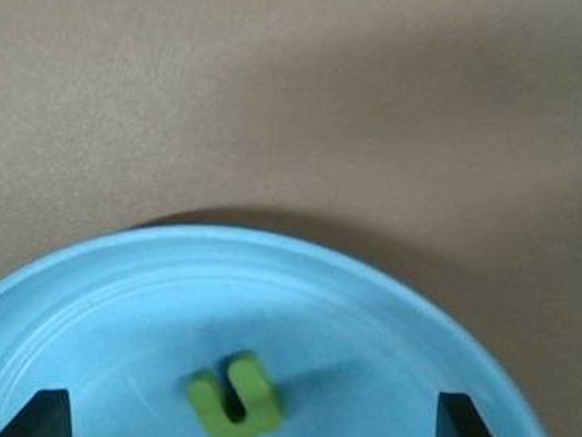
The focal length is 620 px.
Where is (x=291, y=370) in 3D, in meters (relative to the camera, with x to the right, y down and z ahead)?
(0.000, 0.046, 0.189)

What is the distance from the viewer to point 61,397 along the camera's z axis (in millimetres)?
147

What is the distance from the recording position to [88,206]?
189 mm

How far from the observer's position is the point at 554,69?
0.170 m

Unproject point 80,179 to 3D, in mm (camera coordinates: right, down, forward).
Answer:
(-64, -12, 188)

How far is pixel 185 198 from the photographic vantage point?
186mm

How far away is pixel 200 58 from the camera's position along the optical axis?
0.582 feet

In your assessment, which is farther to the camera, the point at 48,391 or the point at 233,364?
the point at 233,364

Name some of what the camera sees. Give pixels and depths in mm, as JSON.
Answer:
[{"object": "blue plate", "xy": [66, 314], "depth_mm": 187}]

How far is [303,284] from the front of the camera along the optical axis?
0.176 metres

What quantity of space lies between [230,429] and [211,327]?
0.030 metres

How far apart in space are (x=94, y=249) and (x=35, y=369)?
56mm

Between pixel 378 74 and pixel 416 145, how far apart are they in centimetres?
2.3

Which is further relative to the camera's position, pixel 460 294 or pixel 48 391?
pixel 460 294

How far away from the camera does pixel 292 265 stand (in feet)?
0.554

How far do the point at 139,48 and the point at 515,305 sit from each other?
13.4 cm

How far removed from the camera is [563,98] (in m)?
0.171
